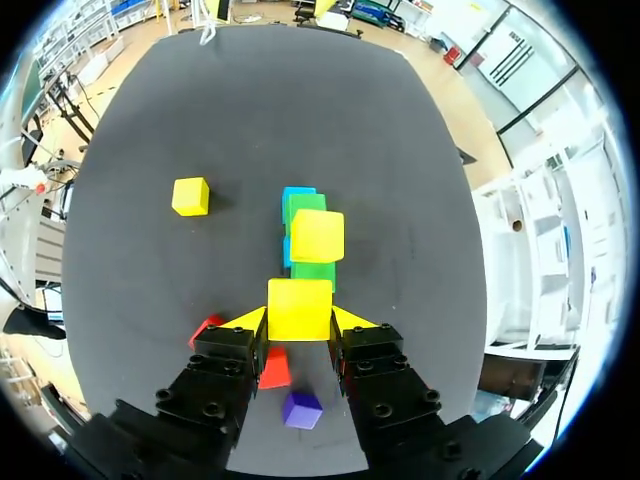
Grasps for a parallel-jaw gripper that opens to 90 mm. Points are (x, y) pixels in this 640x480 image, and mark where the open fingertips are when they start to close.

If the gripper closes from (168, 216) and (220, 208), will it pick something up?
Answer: Yes

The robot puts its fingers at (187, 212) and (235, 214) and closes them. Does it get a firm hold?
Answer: No

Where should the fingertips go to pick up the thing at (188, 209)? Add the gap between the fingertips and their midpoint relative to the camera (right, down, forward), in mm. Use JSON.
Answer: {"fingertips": [[163, 220], [226, 180]], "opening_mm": 81, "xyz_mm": [-117, -34, 196]}

